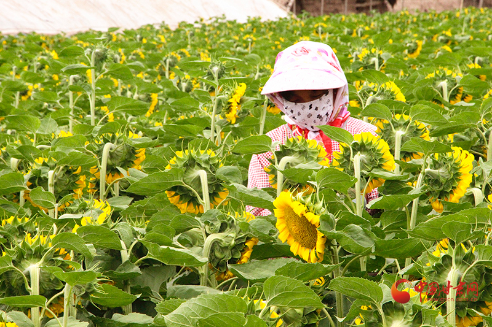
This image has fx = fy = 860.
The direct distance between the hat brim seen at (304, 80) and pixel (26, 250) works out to 3.6 ft.
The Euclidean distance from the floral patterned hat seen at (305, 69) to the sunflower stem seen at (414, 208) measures 2.2 ft.
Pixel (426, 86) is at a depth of 11.0 ft.
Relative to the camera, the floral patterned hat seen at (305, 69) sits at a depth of 9.2 ft.
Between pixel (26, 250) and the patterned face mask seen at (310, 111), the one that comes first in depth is pixel (26, 250).
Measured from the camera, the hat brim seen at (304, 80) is 9.1 ft away.
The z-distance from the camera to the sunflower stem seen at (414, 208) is 7.7 ft.
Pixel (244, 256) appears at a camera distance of 7.4 ft.
